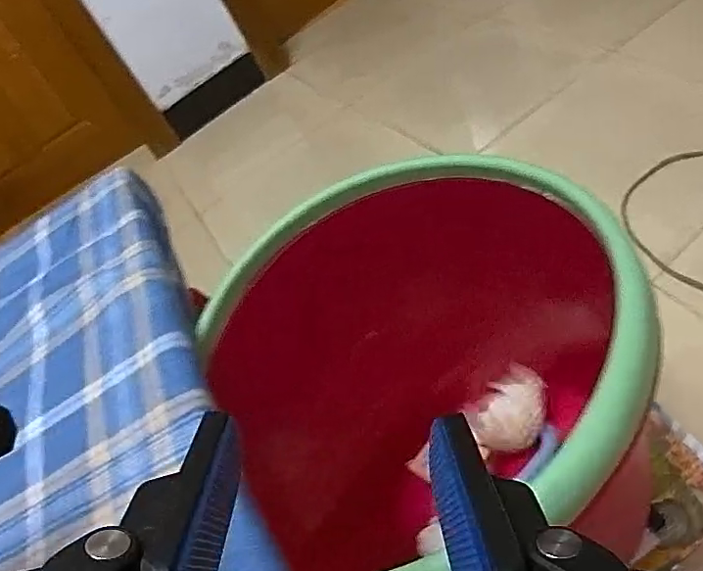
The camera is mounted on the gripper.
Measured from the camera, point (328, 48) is 1.92 m away.
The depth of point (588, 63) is 1.27 m.
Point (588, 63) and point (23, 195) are 1.97 m apart.
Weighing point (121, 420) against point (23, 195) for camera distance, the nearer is point (121, 420).
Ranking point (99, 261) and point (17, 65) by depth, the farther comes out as point (17, 65).
